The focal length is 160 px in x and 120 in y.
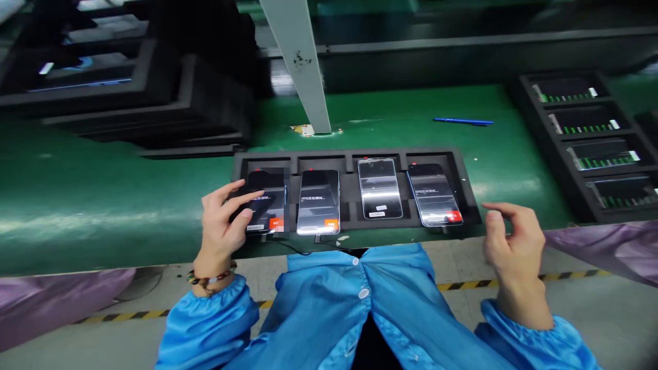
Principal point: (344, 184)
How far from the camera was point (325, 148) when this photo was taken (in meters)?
0.384

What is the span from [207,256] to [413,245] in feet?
1.665

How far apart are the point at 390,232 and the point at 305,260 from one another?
0.294 meters

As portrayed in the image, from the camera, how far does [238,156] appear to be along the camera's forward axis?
13.35 inches

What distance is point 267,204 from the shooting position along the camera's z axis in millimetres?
345

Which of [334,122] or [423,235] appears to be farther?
[334,122]

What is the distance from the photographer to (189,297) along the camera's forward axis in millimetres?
251

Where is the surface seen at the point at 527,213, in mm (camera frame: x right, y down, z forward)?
(272, 58, 238)

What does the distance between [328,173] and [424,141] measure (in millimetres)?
251

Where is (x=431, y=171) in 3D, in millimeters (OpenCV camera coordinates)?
(190, -36, 352)

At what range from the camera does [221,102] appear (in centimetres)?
29.5

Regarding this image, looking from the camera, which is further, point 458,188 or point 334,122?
point 334,122

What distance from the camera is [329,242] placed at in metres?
0.323

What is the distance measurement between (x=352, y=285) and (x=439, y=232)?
0.213 metres

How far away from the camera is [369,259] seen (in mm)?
397

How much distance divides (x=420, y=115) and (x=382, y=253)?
0.487 metres

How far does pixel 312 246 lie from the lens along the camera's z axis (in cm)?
32.7

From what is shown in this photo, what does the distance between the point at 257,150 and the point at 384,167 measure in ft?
0.987

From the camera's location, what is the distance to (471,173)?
14.59 inches

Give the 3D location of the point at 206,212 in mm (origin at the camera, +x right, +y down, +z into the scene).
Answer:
(-231, 63, 265)
